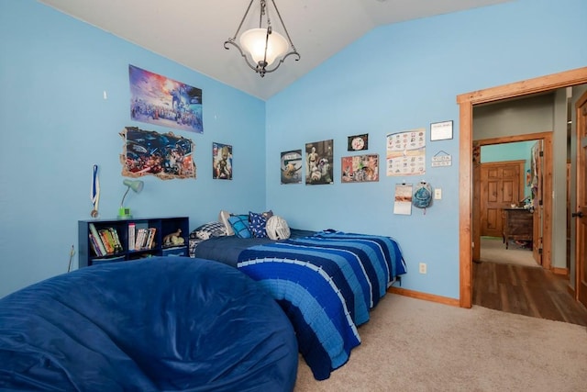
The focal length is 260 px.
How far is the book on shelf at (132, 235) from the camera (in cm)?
265.8
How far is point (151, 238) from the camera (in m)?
2.79
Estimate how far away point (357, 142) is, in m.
3.43
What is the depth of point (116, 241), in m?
2.56
